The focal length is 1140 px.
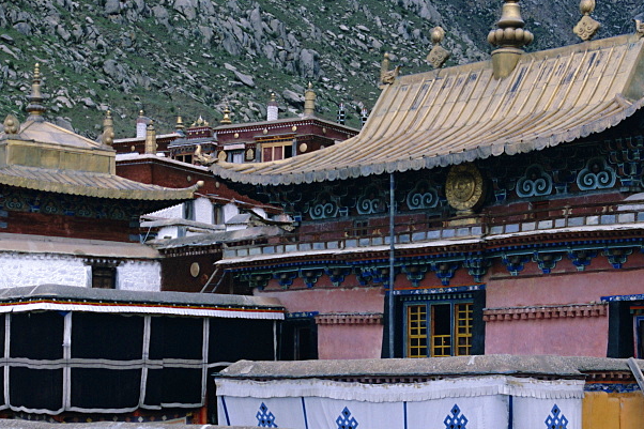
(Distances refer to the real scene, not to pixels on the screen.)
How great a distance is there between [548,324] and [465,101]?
6.47 meters

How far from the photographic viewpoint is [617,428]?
56.6ft

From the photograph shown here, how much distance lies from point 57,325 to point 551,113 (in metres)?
10.3

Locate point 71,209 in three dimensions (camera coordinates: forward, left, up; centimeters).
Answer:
(2873, 629, 13)

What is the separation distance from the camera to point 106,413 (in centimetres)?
2146

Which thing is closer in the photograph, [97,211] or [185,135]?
[97,211]

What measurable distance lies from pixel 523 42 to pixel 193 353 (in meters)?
9.98

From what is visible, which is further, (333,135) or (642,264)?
(333,135)

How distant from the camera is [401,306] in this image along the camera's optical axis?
75.0 ft

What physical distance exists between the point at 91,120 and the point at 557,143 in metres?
58.6

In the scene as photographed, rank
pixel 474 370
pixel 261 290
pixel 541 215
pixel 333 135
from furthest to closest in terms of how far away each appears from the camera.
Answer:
pixel 333 135, pixel 261 290, pixel 541 215, pixel 474 370

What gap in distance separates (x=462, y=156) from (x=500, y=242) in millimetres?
1750

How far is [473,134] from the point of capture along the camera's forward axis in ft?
75.3

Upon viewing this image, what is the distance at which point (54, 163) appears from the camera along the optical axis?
96.3 ft

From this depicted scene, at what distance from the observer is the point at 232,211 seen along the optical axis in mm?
43239

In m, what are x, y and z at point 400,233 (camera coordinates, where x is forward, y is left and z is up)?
(22.41, -1.55, -0.38)

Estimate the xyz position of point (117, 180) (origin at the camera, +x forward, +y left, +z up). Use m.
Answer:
(29.86, 5.34, 0.89)

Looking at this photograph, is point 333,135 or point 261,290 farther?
point 333,135

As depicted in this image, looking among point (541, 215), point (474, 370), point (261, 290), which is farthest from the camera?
point (261, 290)

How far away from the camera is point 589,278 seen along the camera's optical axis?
19897 millimetres

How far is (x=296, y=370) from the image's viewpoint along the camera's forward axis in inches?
767

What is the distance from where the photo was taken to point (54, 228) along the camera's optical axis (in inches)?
1121

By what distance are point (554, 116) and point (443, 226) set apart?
301 centimetres
